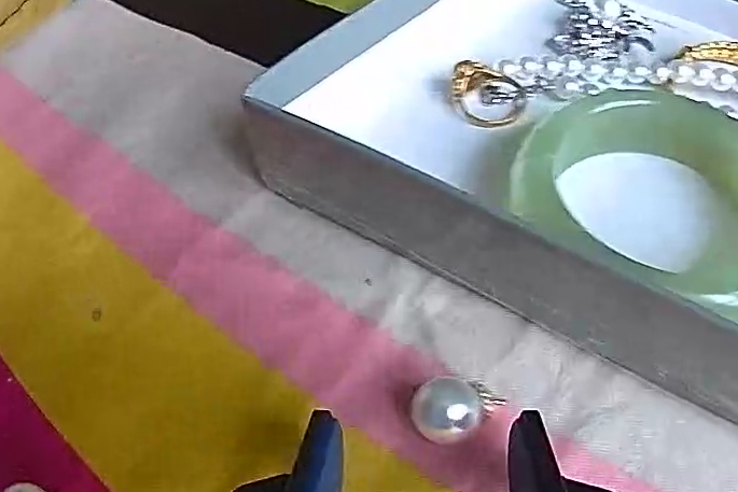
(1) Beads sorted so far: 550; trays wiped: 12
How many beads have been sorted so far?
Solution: 550 beads
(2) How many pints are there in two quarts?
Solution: There are four pints in two quarts.
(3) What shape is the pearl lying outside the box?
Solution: The pearl is round, like a small ball.
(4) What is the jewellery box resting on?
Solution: A colourful striped cloth
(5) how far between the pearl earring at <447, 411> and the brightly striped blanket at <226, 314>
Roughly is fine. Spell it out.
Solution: Six centimetres
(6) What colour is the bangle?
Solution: The bangle is pale green.
